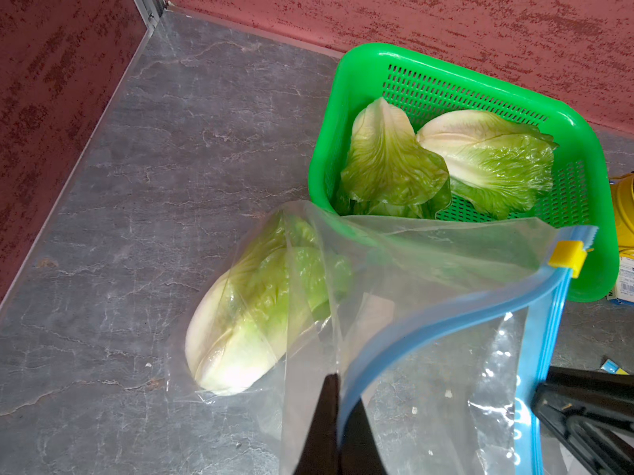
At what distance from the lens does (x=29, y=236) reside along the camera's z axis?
0.378m

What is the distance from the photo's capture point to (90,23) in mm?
400

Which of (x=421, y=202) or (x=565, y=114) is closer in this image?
(x=421, y=202)

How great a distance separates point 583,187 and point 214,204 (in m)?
0.498

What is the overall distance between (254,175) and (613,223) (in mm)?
465

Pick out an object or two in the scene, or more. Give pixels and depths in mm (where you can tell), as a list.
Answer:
- chinese cabbages (250,312): 264 mm
- clear zipper bag (435,268)

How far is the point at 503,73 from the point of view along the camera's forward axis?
0.457 meters

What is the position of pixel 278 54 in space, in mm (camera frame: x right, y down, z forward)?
(-63, -290, 456)

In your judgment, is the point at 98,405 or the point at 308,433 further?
the point at 98,405

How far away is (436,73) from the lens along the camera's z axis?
13.88 inches

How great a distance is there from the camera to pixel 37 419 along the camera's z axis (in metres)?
0.290

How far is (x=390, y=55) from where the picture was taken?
1.144 ft

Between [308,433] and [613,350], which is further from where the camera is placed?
[613,350]

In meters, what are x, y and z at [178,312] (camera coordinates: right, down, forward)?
(-0.160, 0.082, 0.327)

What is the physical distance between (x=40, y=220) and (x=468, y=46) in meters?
0.689

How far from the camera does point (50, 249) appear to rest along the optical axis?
0.338 meters

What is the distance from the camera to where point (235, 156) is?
393mm

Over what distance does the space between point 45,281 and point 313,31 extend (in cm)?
51.2
